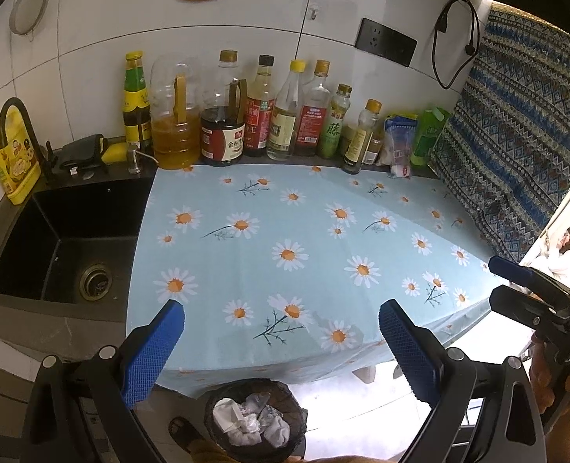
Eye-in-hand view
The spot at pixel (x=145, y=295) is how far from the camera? Approximately 0.301 m.
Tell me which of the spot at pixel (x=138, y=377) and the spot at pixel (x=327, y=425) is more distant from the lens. The spot at pixel (x=327, y=425).
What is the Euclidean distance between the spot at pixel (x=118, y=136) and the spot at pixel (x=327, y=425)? Approximately 1.376 m.
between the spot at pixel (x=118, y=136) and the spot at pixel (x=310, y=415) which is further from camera The spot at pixel (x=310, y=415).
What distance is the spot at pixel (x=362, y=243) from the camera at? Approximately 0.443 m.
